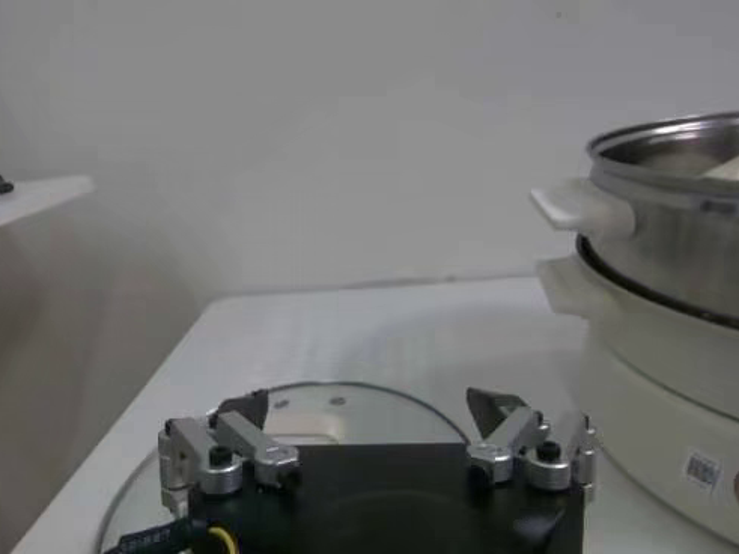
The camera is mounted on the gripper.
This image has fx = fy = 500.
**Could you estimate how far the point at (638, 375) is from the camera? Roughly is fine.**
Approximately 32 centimeters.

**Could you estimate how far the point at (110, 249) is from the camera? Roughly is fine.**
Approximately 72 centimeters.

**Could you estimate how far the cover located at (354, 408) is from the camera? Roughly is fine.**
Approximately 45 centimeters.

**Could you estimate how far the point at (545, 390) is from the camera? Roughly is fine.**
Approximately 46 centimeters.

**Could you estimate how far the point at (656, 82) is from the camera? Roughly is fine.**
Approximately 60 centimeters.

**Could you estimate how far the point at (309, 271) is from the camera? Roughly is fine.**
Approximately 72 centimeters.

